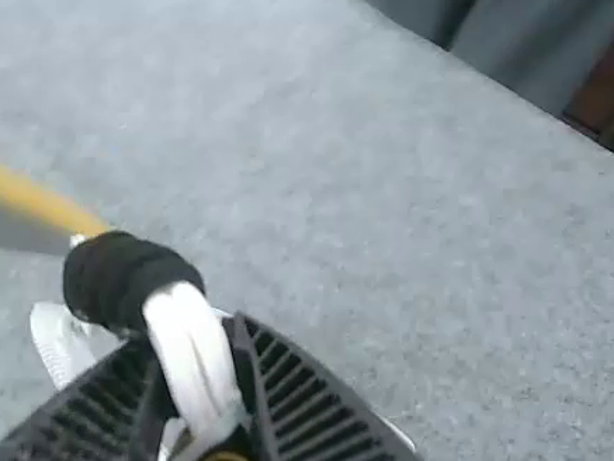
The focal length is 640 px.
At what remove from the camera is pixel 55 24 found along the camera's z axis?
1.609 ft

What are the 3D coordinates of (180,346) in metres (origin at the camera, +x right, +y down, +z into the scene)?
(-0.022, 0.021, 0.112)

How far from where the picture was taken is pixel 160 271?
11.9 cm

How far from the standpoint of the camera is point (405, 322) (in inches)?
15.09

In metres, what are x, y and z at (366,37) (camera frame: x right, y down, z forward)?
(0.047, -0.154, 0.520)

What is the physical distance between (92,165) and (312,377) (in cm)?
34.6

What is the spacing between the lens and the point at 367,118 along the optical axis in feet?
1.548

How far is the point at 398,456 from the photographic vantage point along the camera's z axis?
94 millimetres

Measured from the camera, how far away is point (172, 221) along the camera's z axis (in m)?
0.401

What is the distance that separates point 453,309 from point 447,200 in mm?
82

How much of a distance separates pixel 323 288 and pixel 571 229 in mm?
173

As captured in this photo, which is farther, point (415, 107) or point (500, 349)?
point (415, 107)

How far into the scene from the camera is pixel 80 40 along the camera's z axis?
484 mm

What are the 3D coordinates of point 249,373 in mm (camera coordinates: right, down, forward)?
(-11, 27, 118)

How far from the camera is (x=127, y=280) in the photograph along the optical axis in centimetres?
11.9

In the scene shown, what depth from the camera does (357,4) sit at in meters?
0.541

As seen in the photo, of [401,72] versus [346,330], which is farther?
[401,72]

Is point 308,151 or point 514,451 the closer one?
point 514,451

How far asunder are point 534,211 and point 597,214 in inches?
1.68

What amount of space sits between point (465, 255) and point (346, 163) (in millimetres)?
100

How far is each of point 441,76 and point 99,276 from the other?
16.81 inches
